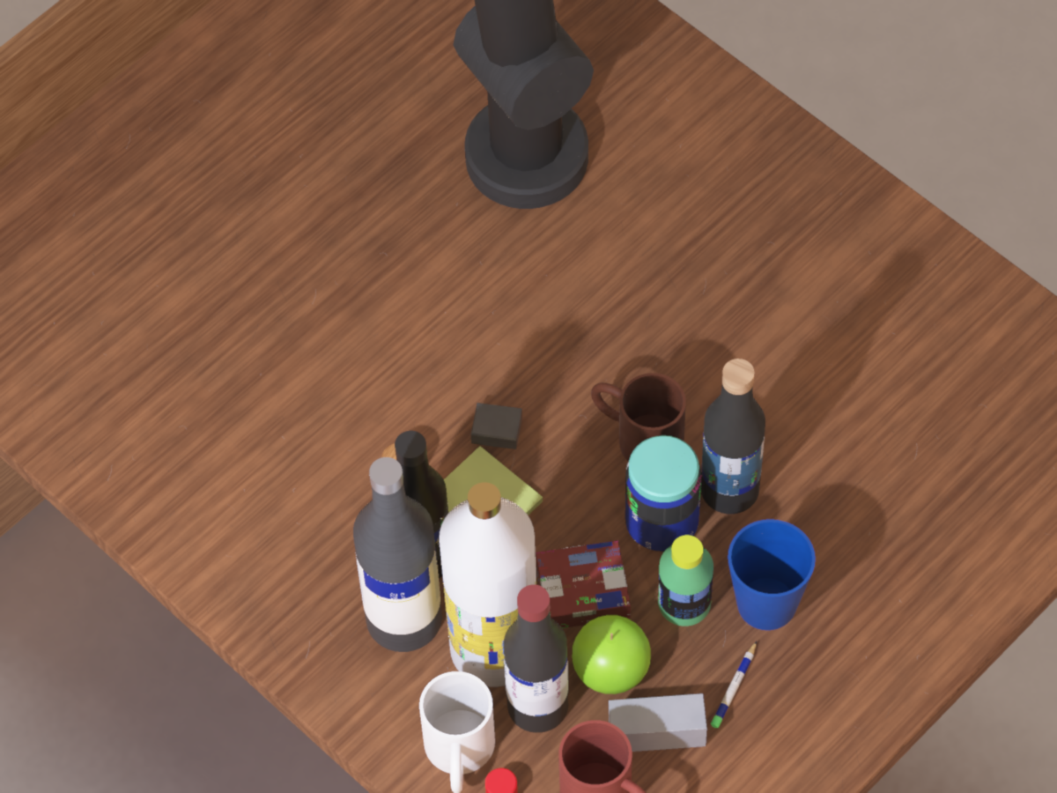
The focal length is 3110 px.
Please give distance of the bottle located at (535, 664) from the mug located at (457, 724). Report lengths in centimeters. 16 centimeters
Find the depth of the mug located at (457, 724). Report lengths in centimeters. 304 centimeters
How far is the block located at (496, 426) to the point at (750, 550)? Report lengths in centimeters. 30 centimeters
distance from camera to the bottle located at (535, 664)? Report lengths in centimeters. 291 centimeters
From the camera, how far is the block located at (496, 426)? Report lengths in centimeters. 318 centimeters
